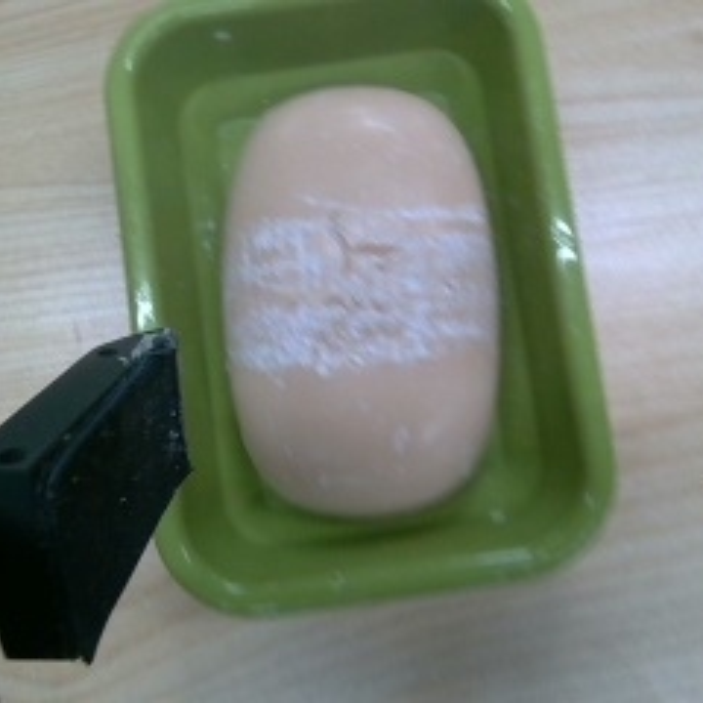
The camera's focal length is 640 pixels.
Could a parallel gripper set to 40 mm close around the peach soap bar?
No
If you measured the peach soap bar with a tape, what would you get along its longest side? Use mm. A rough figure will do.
90 mm
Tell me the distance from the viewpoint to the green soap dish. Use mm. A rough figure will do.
129 mm
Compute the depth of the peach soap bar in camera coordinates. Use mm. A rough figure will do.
125 mm
